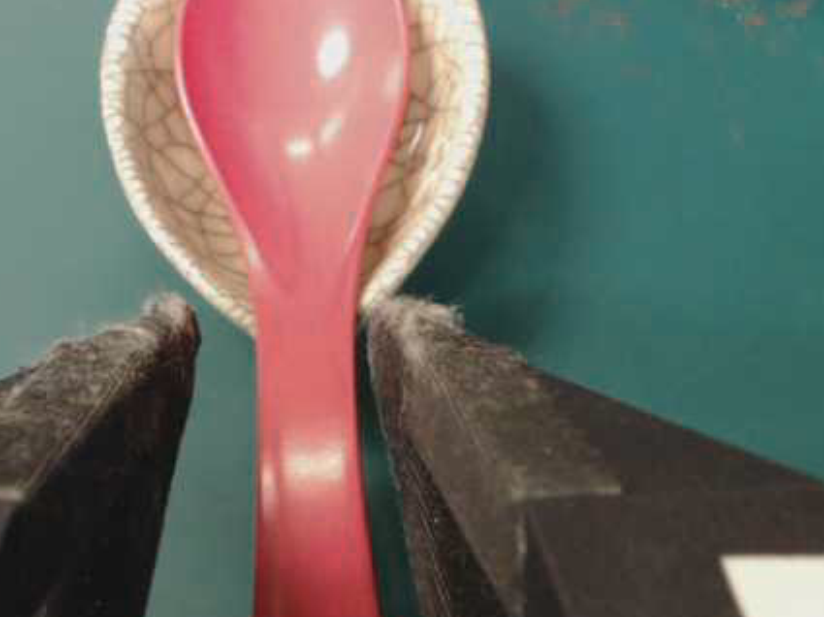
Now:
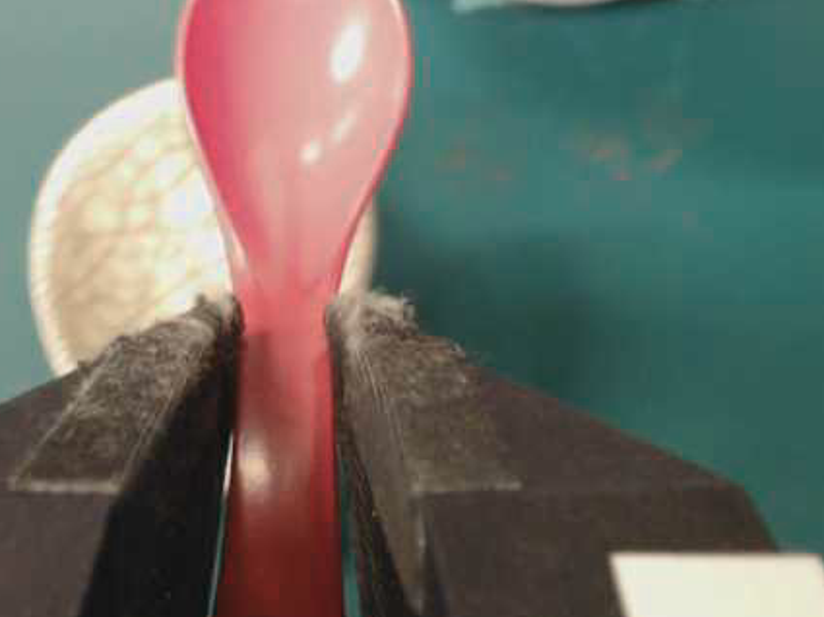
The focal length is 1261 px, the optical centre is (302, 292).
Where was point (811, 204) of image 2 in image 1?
out of view
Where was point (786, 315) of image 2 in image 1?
out of view
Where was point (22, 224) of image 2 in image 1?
[83, 74]
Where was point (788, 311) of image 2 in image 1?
out of view
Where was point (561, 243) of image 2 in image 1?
[686, 97]
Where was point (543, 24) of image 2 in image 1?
out of view
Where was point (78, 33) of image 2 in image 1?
out of view
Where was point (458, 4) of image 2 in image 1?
out of view
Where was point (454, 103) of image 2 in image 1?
out of view
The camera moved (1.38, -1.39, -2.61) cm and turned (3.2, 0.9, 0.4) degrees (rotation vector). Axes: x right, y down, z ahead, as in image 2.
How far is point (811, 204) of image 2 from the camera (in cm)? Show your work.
Match in image 1: out of view, so can't triangulate
Depth by eye ≈ 27.5 cm
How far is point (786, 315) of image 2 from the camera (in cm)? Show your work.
Match in image 1: out of view, so can't triangulate
Depth by eye ≈ 25.8 cm
